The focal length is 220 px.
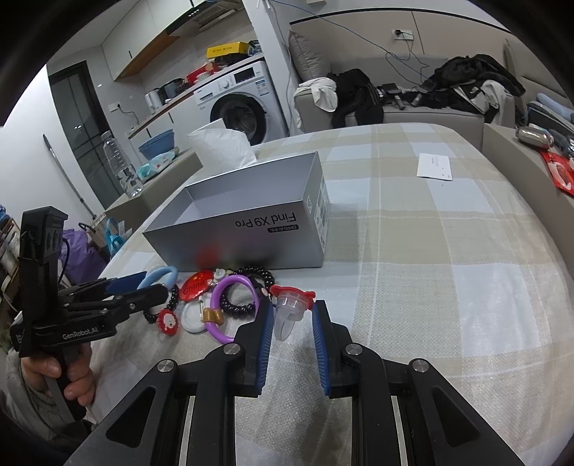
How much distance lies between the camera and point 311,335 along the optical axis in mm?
137

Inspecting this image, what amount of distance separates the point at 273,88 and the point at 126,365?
153.4 centimetres

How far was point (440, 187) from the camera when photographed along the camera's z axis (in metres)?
0.209

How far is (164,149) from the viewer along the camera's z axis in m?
0.673

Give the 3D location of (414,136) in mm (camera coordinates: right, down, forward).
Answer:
(235, -218, 343)

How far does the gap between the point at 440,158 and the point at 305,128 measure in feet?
3.365

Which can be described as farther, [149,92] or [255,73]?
[149,92]

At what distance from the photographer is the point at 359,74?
1.007m

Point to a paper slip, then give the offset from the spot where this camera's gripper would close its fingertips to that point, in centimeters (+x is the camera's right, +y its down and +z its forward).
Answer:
(434, 166), offset (19.2, -14.9, 11.6)

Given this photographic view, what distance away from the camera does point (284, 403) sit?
106 millimetres

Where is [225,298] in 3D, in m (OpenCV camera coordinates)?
(-0.056, 0.041, 0.173)

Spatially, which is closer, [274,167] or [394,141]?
[274,167]

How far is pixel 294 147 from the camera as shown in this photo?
45.0cm

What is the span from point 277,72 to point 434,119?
0.964 meters

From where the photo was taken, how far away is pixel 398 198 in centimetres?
21.7

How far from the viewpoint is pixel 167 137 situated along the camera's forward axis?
668 mm

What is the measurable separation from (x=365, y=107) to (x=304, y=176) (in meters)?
1.096

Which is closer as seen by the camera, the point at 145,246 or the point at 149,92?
the point at 145,246
